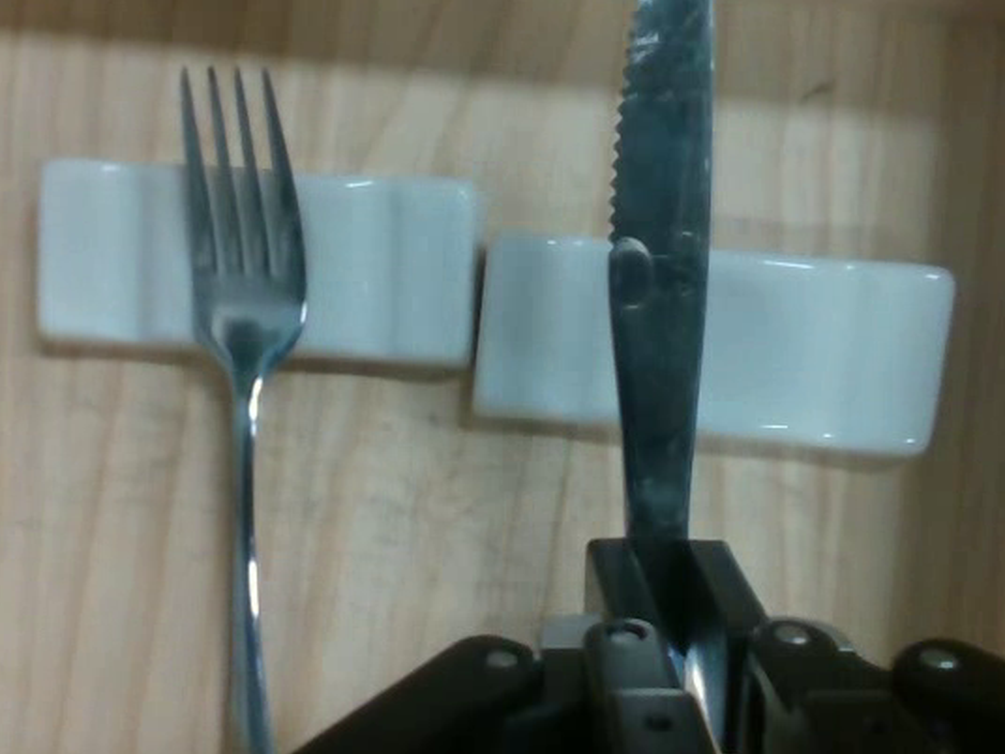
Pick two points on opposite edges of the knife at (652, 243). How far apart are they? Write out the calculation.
True size ≈ 1.4 cm
Edges: (614, 242), (710, 246)
Size in the image = √((710 − 614)² + (246 − 242)²) = 96 px
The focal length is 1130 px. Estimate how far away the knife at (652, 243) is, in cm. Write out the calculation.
Depth = focal length × true size / size in the image = 1130 × 1.4 / 96 = 16.5 cm
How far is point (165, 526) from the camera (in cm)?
29.3
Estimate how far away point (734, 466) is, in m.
0.286
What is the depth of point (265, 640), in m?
0.289
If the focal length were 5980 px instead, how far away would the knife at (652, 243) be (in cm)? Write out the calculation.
Depth = focal length × true size / size in the image = 5980 × 1.4 / 96 = 87.2 cm
